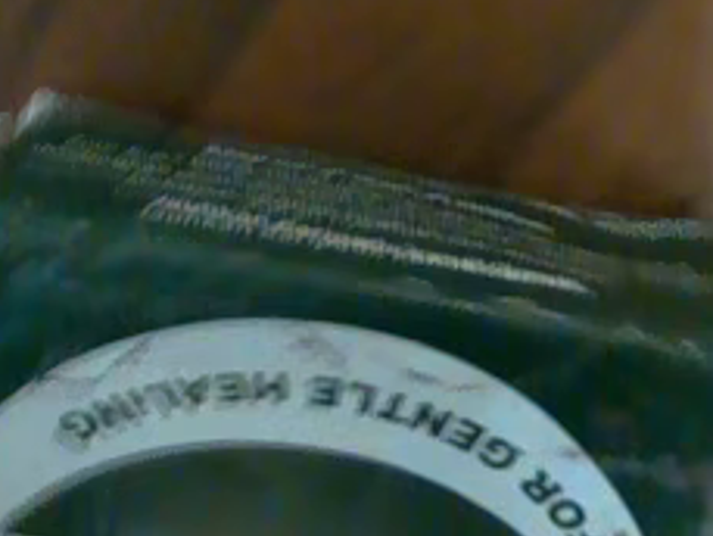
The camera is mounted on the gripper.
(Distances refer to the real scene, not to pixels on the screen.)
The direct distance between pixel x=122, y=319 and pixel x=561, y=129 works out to 4.0 cm.
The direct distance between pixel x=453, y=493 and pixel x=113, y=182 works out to 3.3 cm.
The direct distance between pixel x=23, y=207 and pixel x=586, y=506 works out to 4.5 cm.
